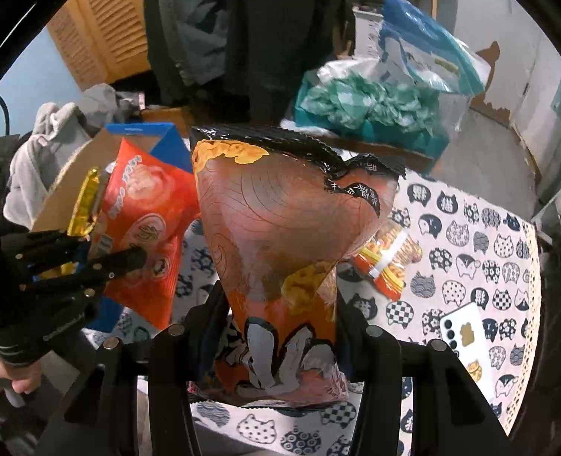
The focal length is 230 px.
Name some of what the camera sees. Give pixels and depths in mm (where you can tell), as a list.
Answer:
- white smartphone (467, 342)
- small orange-and-yellow packet (389, 257): 226 mm

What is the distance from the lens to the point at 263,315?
0.075 metres

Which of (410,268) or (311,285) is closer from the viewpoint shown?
(311,285)

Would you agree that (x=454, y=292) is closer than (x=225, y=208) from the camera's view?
No

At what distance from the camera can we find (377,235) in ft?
0.782

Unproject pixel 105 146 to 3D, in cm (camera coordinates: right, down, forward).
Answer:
(-35.7, -16.9, 34.7)

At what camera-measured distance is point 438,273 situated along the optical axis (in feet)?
0.831

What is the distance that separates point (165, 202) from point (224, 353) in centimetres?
11.5

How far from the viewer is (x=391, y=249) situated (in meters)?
0.227

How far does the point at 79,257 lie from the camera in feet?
0.402

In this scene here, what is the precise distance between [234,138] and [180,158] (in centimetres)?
26.7

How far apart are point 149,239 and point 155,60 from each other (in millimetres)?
665

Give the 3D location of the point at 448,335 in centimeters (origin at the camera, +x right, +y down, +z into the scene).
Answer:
(21.1, 13.3, 20.5)

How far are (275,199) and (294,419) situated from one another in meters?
0.234

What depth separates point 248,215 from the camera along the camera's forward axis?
75 millimetres

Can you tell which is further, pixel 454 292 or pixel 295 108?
pixel 295 108

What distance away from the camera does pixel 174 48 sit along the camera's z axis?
0.423 meters

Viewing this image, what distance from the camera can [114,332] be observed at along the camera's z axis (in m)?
0.244
